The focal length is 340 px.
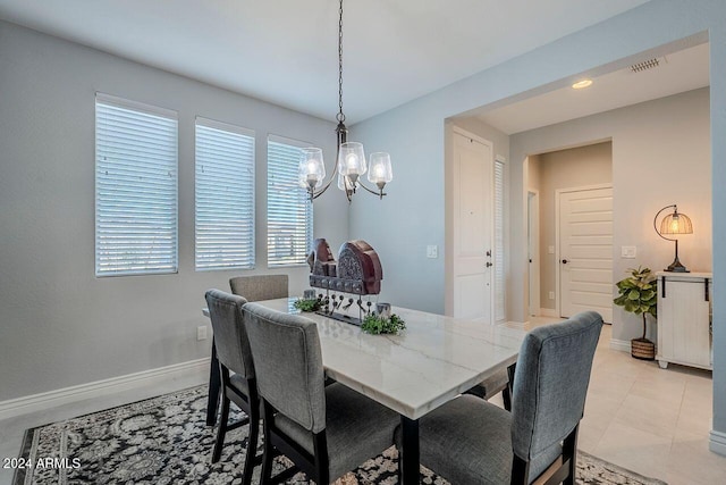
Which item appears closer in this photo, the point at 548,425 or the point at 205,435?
the point at 548,425

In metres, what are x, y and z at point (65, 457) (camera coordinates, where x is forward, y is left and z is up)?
(1.84, 1.61, -1.16)

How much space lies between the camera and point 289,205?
3.72m

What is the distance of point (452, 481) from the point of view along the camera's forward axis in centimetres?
116

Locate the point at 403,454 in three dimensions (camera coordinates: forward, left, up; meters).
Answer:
(1.09, -0.13, -0.68)

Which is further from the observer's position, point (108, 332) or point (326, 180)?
point (326, 180)

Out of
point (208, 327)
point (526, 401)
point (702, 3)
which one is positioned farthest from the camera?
point (208, 327)

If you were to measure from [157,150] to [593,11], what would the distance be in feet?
10.9

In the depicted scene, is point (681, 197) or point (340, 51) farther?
point (681, 197)

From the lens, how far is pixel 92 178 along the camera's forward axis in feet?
8.42

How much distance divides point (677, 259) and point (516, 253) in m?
1.61

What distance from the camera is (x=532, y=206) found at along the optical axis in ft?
17.5

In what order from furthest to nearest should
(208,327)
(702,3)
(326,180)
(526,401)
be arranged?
1. (326,180)
2. (208,327)
3. (702,3)
4. (526,401)

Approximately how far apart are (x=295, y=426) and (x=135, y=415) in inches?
66.0

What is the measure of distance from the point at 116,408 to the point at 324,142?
10.3ft

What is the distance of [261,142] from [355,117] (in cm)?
117

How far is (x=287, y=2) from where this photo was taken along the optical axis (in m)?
2.07

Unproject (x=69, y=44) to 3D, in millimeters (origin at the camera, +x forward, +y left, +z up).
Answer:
(2471, 2126, 1431)

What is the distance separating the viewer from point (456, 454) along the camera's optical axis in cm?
117

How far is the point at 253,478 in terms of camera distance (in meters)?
1.71

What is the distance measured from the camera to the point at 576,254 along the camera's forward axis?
202 inches

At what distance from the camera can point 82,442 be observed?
197cm

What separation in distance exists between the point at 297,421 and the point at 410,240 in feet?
8.35
